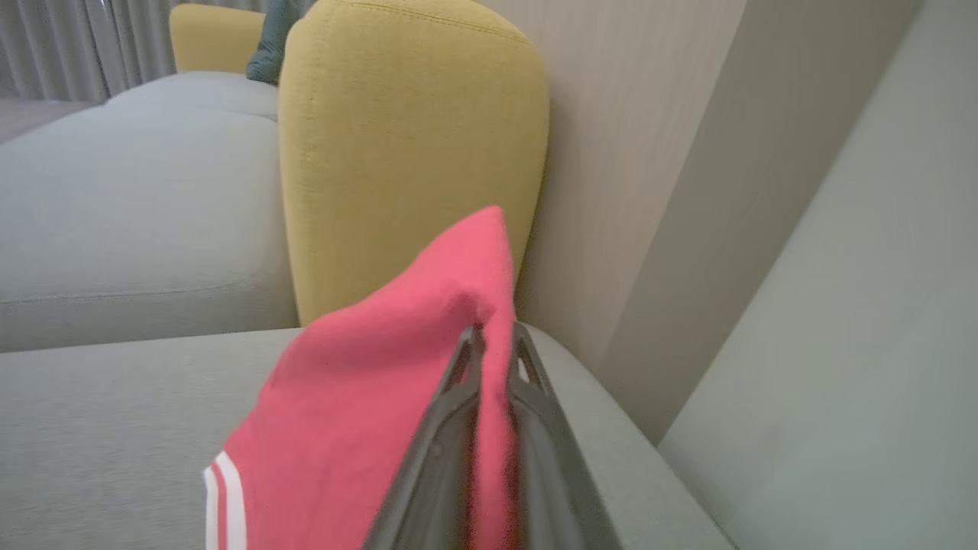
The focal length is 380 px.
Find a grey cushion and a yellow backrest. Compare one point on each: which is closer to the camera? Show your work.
Grey cushion: at (124, 411), depth ≈ 24.7 cm
Yellow backrest: at (416, 104), depth ≈ 37.3 cm
Comparison: 24.7 < 37.3
Closer: grey cushion
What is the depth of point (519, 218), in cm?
49.6
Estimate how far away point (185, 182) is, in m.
0.636
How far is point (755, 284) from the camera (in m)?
0.434
